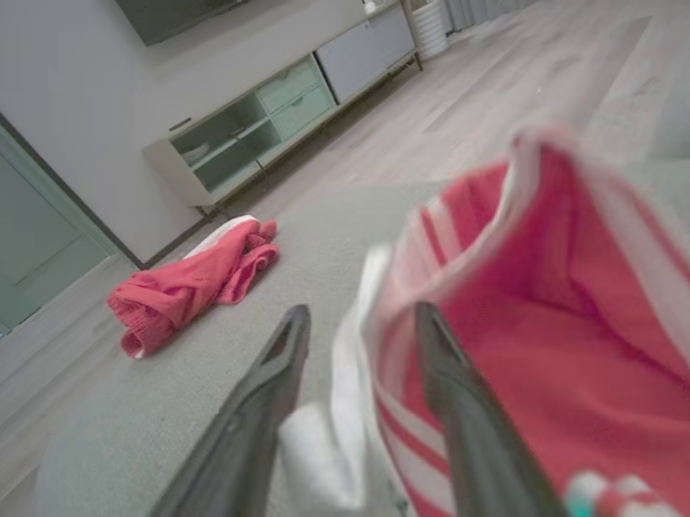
(1) If you measured from the camera, how much farther would the spot at (435, 24) be than the spot at (24, 421)?
Solution: 60.8 inches.
(2) Find the distance between the low cabinet at (270, 121) and the camera.
Solution: 78.4 inches.
(3) How much distance separates the camera from the spot at (27, 185)?
Solution: 92.4 inches.
(4) Could you estimate how far the spot at (678, 112) is from the camera?
Solution: 14.3 inches.
(5) How far away from the viewer does the spot at (597, 336) sit?
Solution: 6.0 inches.
(6) Depth to the spot at (656, 385), please.
Solution: 5.1 inches.
(7) How far off is the spot at (328, 279) from whoever took this picture?
Solution: 11.7 inches.
